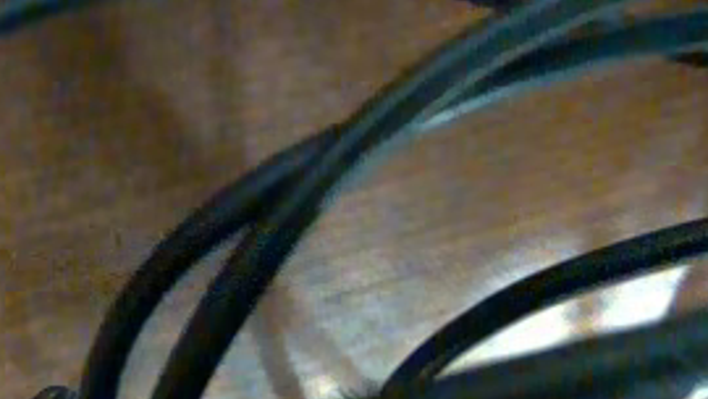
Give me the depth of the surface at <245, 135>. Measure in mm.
103 mm from the camera.
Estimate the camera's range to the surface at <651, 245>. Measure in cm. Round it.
13 cm or so.
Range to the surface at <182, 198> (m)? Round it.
Close to 0.10 m.
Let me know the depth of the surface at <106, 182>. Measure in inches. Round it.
Its depth is about 4 in.
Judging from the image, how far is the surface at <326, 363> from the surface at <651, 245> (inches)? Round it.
~2 in
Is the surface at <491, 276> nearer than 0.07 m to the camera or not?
No
